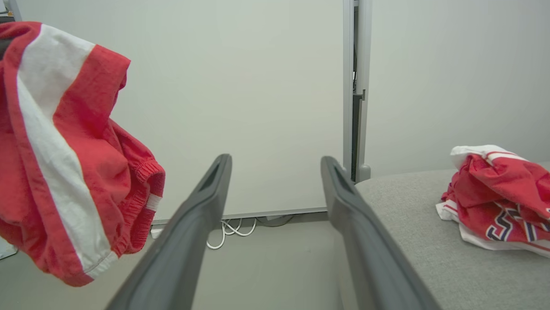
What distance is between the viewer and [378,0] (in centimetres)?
59.7

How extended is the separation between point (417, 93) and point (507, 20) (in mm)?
314

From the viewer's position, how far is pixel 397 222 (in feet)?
1.174

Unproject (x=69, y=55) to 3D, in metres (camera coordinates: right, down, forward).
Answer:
(-0.159, -0.077, 0.169)

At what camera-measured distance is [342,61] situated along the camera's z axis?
0.663 m

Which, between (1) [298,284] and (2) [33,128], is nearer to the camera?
(2) [33,128]

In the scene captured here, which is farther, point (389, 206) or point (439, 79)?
point (439, 79)

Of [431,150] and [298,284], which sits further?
[431,150]

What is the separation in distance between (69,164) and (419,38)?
2.656 ft

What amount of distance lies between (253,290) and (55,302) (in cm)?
62.3

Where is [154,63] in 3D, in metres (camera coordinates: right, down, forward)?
(-0.366, -0.277, 0.676)

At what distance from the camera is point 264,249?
2.643 ft

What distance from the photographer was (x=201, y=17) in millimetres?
627

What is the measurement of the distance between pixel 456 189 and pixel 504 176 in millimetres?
77

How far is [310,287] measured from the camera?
2.145 ft

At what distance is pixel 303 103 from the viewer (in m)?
0.714

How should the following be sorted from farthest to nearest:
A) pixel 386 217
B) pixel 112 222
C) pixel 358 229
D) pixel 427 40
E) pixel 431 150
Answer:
pixel 431 150 → pixel 427 40 → pixel 386 217 → pixel 112 222 → pixel 358 229

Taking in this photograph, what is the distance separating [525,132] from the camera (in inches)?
28.40

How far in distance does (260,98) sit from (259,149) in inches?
6.76

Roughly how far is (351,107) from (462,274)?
0.550 meters

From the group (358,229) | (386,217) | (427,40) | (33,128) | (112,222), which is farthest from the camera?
(427,40)

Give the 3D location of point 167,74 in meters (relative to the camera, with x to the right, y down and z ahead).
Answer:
(-0.330, -0.247, 0.688)

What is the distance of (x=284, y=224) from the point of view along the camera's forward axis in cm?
91.1
